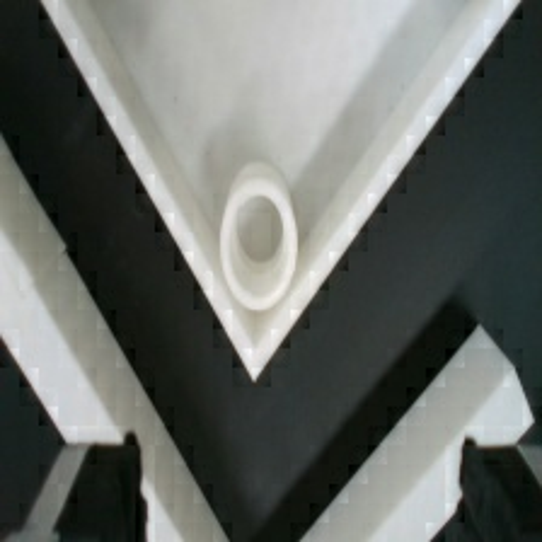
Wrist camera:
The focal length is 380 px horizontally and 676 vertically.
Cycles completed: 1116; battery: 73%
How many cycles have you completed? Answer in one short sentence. I have completed 1116 cycles.
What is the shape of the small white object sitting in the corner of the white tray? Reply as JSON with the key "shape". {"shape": "hollow cylinder"}
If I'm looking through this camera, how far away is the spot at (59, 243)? 18.1 cm
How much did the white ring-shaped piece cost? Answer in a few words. Can't tell from the photo.
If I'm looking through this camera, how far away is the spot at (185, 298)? 19.1 cm
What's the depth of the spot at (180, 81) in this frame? 17.2 cm
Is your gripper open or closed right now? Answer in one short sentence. The gripper is open, with its two fingers wide apart.
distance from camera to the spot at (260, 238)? 18.4 cm
